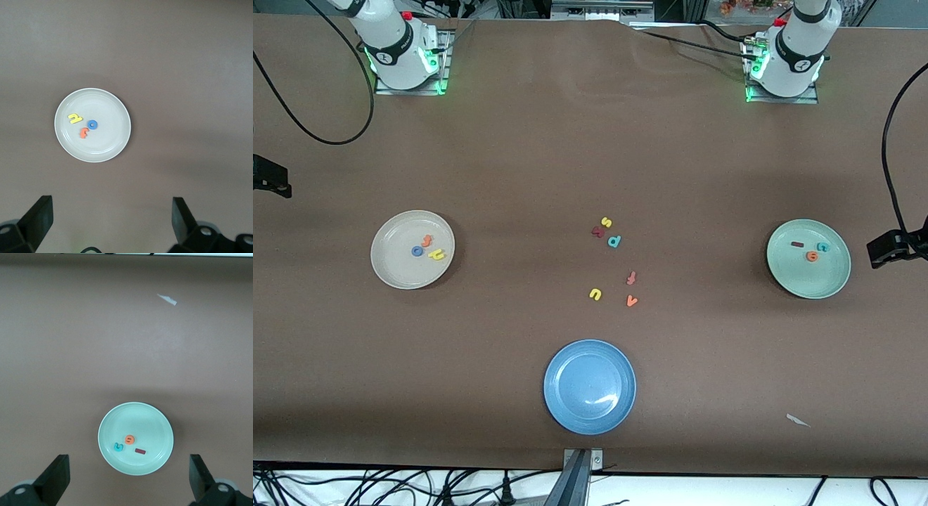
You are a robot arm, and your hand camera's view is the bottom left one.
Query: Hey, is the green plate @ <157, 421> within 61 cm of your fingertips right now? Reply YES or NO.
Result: YES
